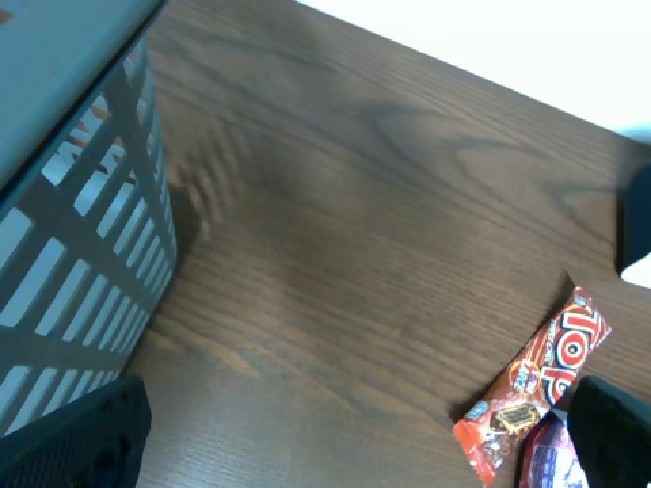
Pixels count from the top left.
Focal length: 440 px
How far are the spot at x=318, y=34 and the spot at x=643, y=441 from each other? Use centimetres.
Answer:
44.5cm
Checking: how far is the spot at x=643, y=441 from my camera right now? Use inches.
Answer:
2.7in
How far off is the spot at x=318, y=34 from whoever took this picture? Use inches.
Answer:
17.2in
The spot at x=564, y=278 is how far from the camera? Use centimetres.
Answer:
38.6cm
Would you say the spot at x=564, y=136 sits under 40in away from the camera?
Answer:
Yes
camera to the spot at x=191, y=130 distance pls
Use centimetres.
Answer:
38.6cm
